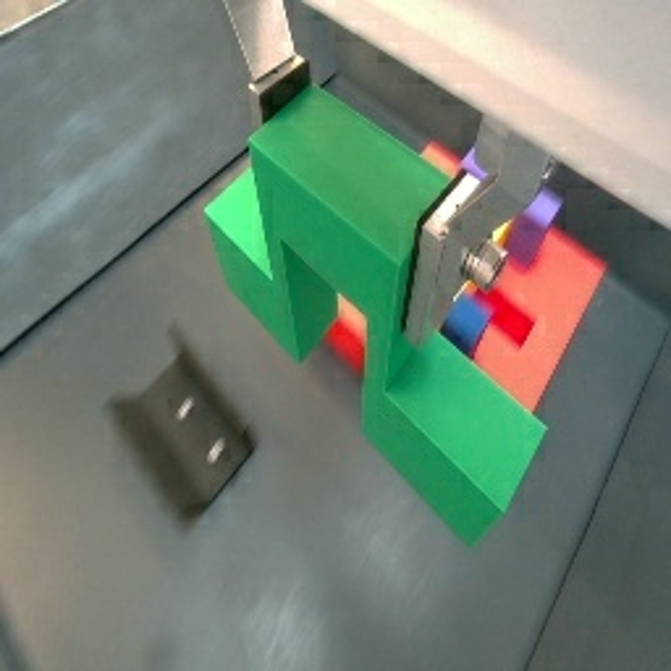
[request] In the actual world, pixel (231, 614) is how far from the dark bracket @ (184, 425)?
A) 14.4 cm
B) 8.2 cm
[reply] A
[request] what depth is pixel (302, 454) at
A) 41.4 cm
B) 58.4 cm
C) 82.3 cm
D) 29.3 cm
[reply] A
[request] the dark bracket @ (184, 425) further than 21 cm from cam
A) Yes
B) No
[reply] A
